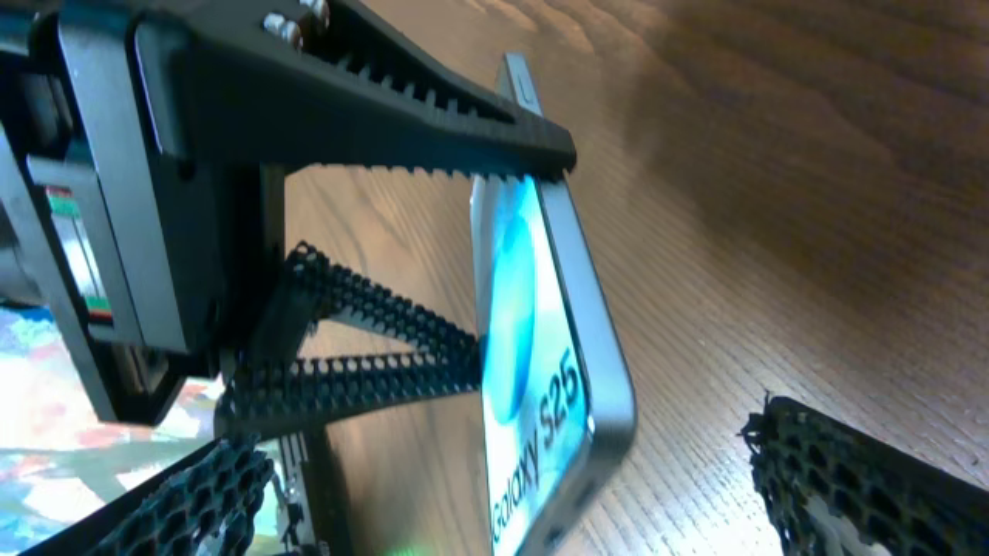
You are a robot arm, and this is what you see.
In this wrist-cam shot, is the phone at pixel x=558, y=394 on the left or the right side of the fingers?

Right.

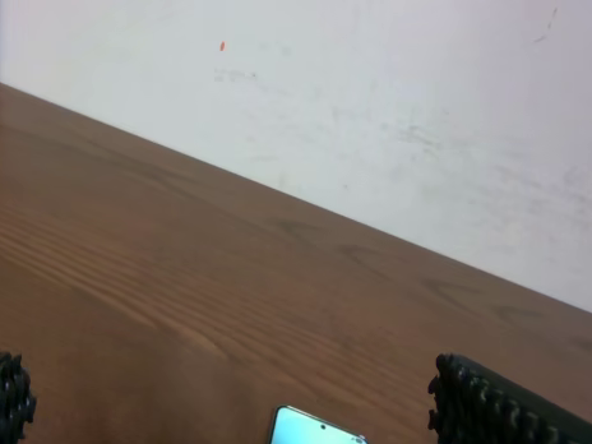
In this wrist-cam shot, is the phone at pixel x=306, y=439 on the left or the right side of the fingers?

Right.

